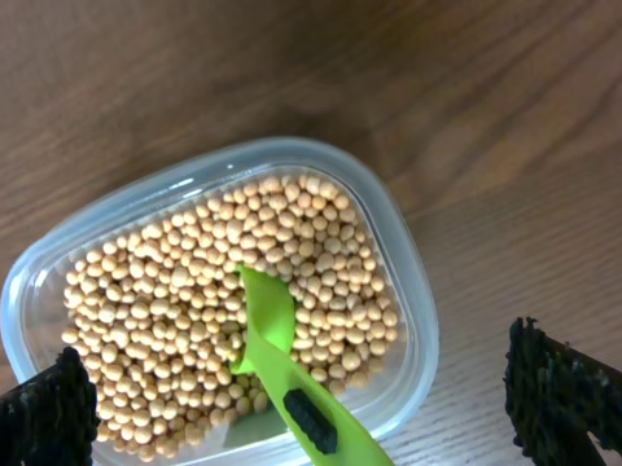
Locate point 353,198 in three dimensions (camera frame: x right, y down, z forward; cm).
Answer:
(1.5, -1.2, 15.0)

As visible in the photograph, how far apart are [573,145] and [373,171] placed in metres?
0.093

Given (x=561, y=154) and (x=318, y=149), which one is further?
(x=561, y=154)

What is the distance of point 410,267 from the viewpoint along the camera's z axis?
0.143m

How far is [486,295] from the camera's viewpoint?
0.707ft

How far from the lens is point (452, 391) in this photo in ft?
0.732

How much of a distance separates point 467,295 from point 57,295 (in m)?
0.191

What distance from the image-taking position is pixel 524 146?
205 millimetres

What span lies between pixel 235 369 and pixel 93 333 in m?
0.062

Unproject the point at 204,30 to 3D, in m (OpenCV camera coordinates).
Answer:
(-0.054, -0.103, 0.209)

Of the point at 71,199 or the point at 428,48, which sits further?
the point at 71,199

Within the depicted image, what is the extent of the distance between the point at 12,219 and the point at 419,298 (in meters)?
0.227

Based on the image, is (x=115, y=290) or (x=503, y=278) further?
(x=503, y=278)

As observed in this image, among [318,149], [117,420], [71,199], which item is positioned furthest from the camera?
[71,199]

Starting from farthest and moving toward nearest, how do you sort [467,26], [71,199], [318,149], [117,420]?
[71,199]
[467,26]
[117,420]
[318,149]

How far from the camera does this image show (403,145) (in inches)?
8.22

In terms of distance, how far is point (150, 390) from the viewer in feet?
0.576

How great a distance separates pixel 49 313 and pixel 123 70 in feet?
0.421

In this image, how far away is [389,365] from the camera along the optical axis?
0.164 meters

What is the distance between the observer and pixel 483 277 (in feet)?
0.704

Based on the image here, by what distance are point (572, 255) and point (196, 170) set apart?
181 millimetres

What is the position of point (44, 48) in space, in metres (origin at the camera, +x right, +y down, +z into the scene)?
(-0.144, -0.100, 0.216)

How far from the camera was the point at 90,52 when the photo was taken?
0.214 meters
